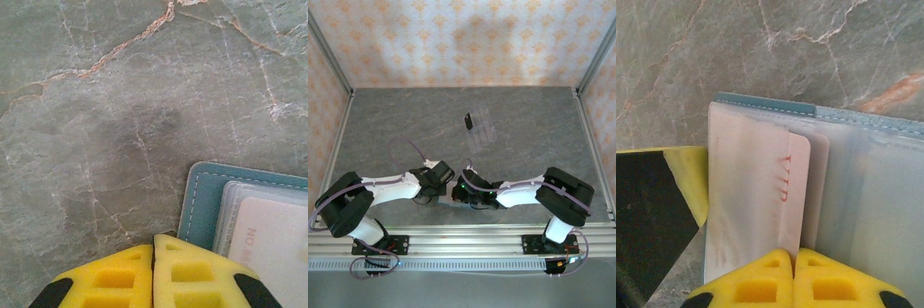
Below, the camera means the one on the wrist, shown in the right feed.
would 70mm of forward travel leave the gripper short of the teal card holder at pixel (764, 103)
no
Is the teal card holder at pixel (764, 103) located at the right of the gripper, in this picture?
no
